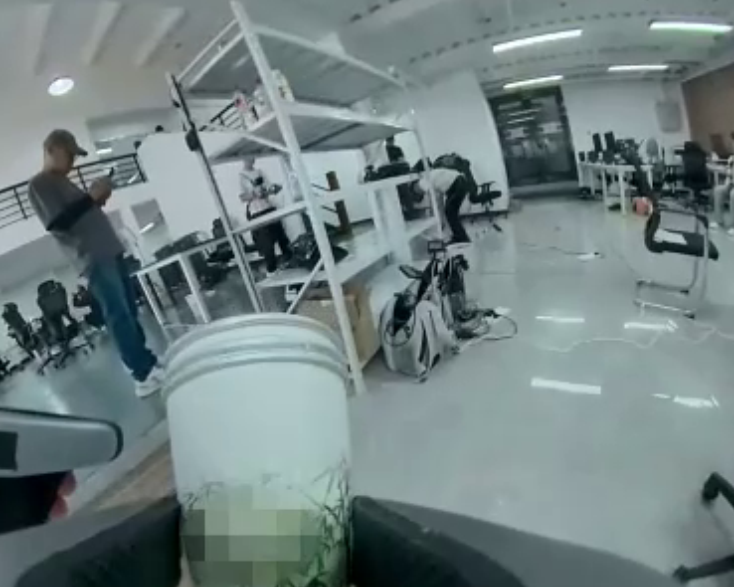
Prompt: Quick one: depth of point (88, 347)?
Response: 10.2 ft or so.

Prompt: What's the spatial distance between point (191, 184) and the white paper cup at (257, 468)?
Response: It comes to 23.0 ft.

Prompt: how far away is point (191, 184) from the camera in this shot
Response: Depth: 18.4 ft.

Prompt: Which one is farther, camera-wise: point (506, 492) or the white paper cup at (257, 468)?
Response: Point (506, 492) is further.

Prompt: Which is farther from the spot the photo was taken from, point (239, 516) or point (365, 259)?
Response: Point (365, 259) lies farther out.

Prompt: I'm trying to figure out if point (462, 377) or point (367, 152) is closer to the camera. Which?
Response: Point (462, 377).

